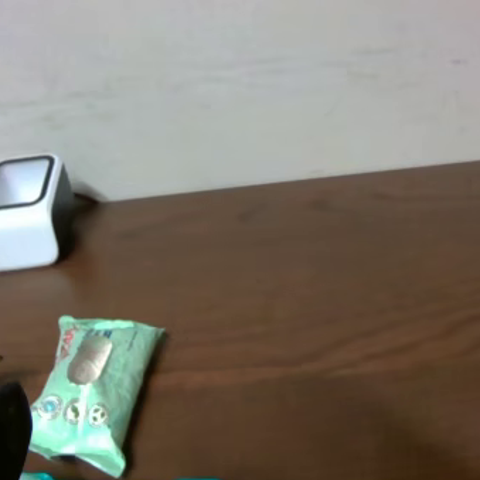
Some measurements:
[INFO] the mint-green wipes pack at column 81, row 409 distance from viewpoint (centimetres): 27.6
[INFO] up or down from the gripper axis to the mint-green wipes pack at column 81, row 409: down
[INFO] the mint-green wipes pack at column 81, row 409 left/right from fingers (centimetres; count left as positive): 10.4
